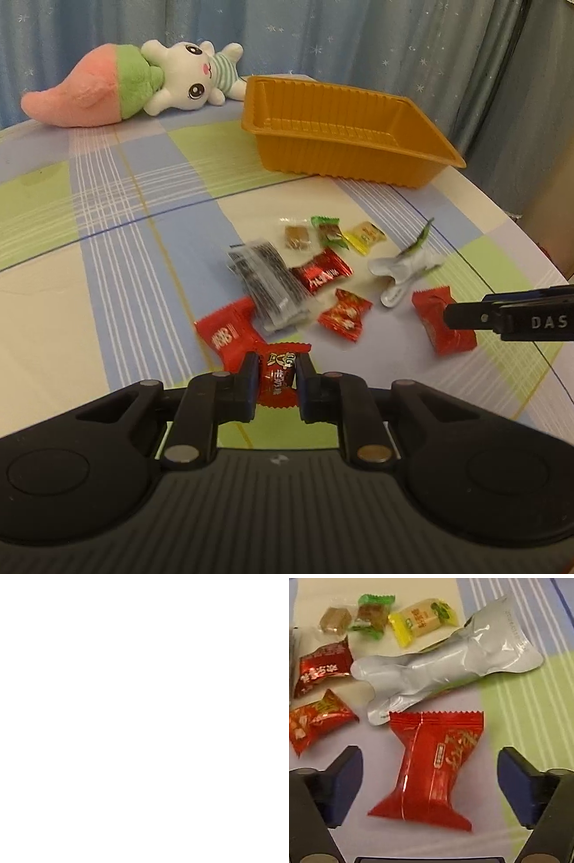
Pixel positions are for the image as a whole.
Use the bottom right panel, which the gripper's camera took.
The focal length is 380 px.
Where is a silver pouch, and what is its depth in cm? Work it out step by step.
Pixel: (445, 668)
Edges: (371, 686), (522, 631)
Span in the image = sqrt((522 - 371)^2 + (686 - 631)^2) = 161 px
Real span: about 10.3 cm
Distance from the camera = focal length * real span / span in the image = 380 * 10.3 / 161 = 24.3 cm
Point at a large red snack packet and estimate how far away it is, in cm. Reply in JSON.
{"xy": [437, 748], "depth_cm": 18.4}
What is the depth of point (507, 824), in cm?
17.9
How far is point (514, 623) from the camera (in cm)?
23.9
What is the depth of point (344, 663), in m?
0.259
